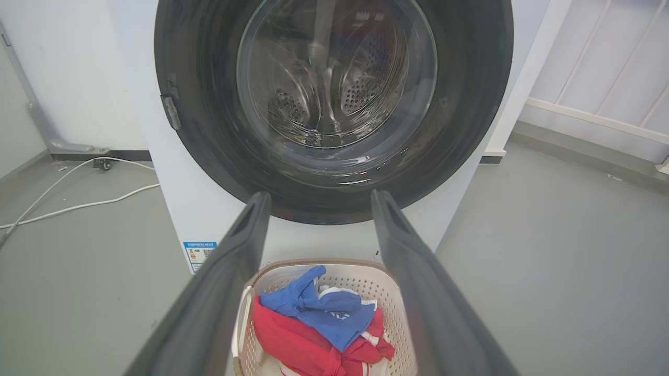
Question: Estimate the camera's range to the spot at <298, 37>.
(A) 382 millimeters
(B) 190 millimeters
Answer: A

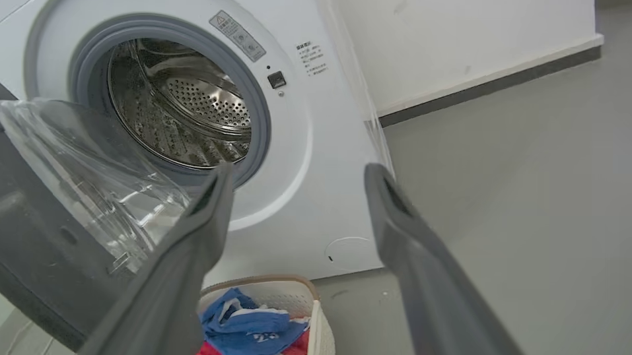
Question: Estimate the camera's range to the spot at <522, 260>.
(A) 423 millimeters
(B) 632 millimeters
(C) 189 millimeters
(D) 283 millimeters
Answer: B

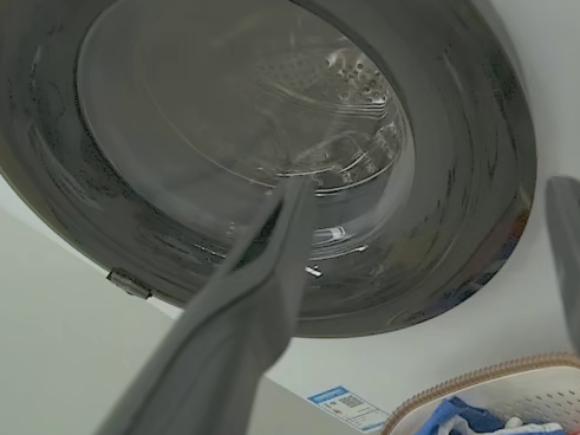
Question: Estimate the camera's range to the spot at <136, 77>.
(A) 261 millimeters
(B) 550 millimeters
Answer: B

